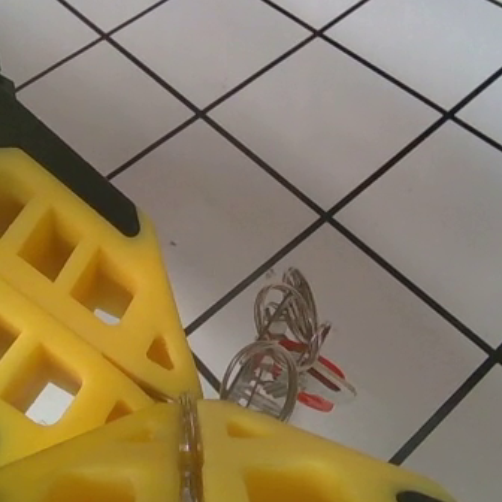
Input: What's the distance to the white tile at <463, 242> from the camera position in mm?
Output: Depth: 288 mm.
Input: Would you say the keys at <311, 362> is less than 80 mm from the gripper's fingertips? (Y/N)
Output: N
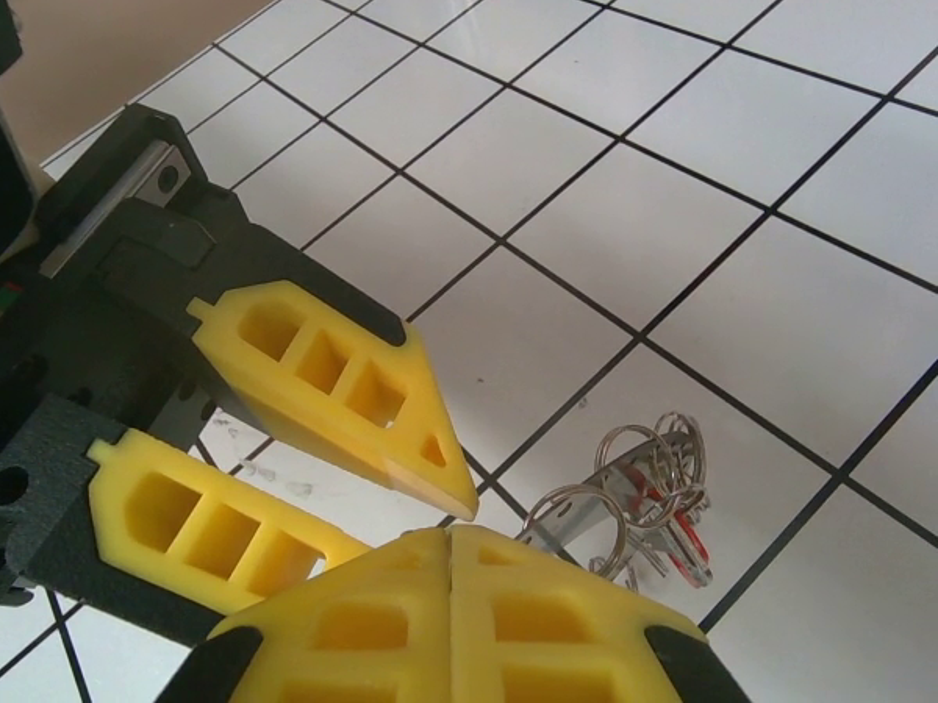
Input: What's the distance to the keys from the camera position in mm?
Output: Depth: 239 mm.
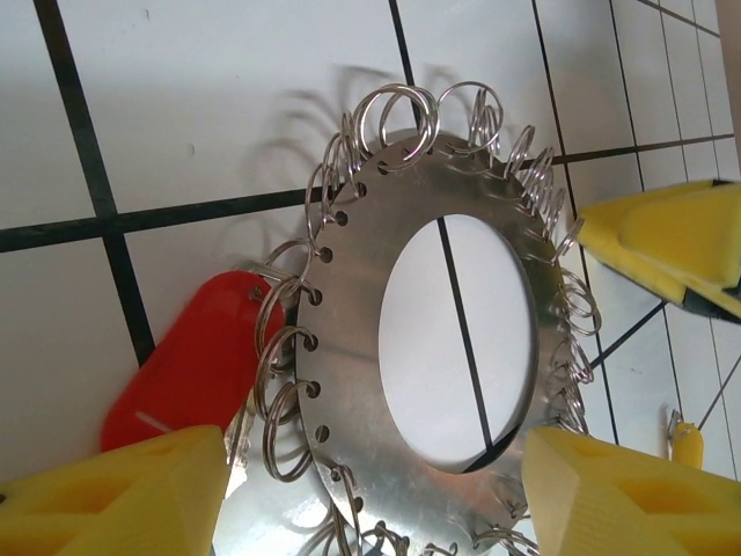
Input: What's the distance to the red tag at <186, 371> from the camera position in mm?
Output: Depth: 94 mm.
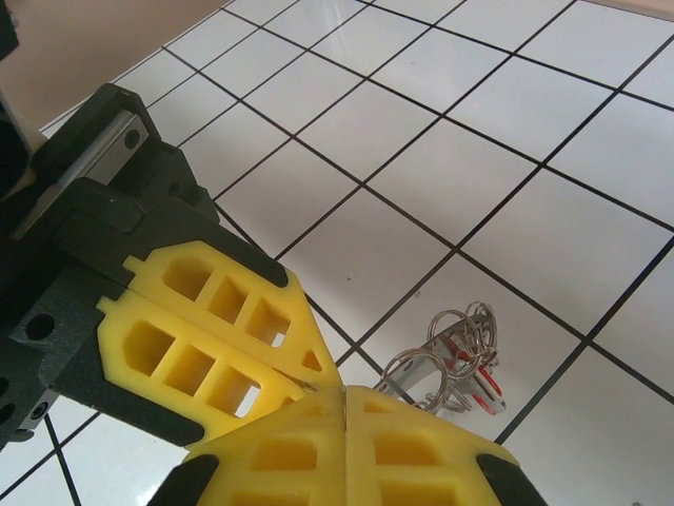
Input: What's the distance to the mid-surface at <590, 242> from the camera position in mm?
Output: Depth: 277 mm.
